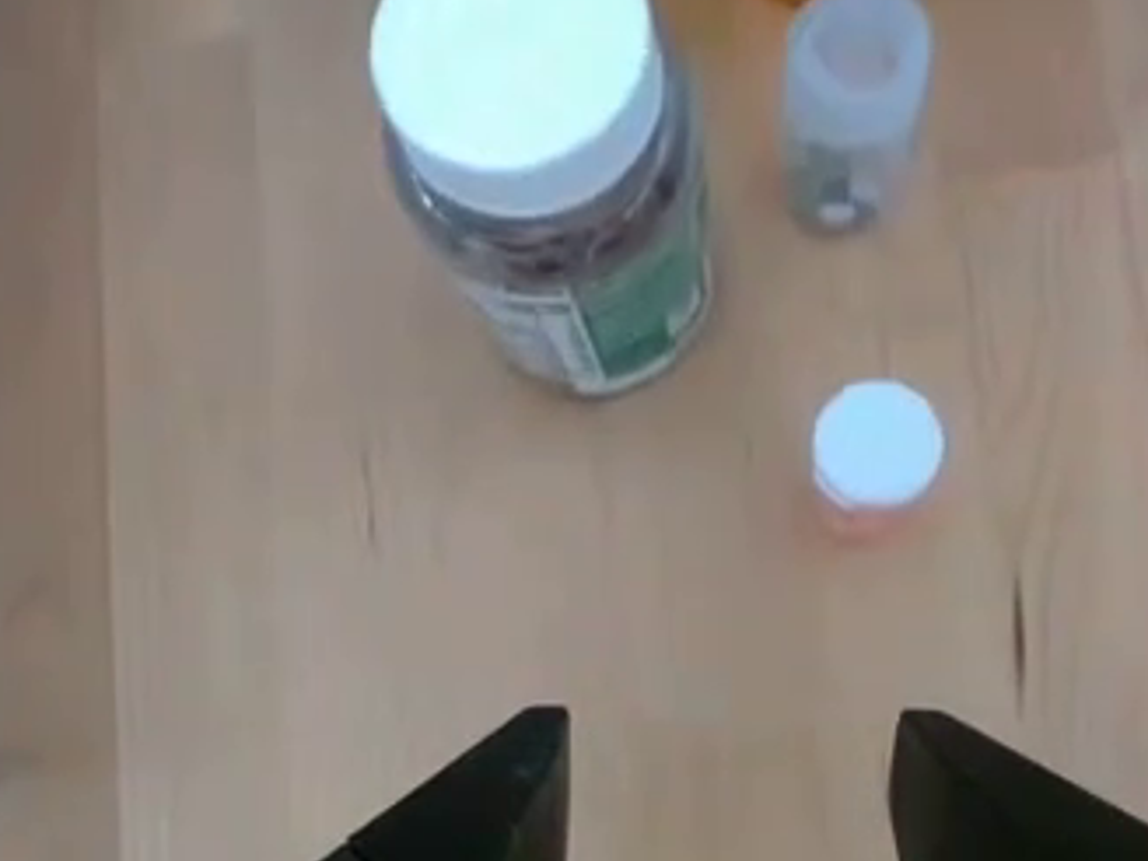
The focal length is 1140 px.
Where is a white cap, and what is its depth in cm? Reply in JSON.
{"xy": [516, 36], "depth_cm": 19.3}
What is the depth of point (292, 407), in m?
0.31
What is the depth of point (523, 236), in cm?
21.1
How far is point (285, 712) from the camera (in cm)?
29.9
